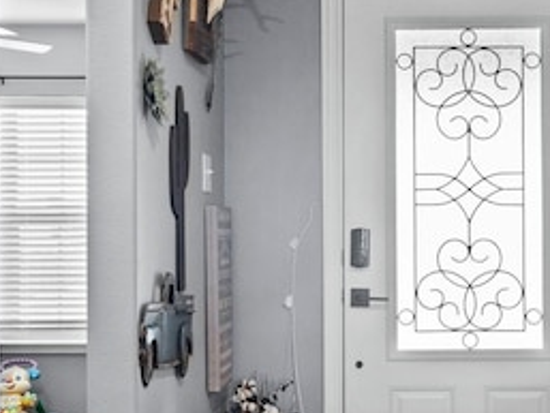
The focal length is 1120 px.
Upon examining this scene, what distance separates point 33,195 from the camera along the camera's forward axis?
737 cm

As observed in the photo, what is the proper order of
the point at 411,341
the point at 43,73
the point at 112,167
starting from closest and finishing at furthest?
the point at 112,167 < the point at 411,341 < the point at 43,73

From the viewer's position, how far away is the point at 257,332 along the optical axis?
426 centimetres

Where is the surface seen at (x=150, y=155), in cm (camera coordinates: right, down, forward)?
(-34, -14, 314)

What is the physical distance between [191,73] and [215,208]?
1.58ft

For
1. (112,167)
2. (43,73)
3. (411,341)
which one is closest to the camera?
(112,167)

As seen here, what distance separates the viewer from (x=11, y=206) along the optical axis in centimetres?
738

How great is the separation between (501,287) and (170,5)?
1704mm

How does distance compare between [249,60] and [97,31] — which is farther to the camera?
[249,60]

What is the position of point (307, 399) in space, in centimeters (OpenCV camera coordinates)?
(12, 73, 424)

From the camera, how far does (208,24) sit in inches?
151

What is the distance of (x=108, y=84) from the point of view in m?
2.96

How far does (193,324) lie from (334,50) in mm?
1237

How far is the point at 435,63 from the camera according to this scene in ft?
13.8

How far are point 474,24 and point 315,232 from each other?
99 centimetres

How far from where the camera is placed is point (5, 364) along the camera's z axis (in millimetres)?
6985

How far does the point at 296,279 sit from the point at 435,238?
0.55 meters

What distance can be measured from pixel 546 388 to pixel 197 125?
1.63 metres

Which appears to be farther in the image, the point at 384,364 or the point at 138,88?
the point at 384,364

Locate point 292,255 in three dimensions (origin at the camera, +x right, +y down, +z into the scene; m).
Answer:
(0.07, 0.19, 4.26)

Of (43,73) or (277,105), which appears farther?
(43,73)

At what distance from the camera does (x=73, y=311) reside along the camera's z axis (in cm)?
726

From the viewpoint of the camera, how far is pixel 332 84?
4.24 metres
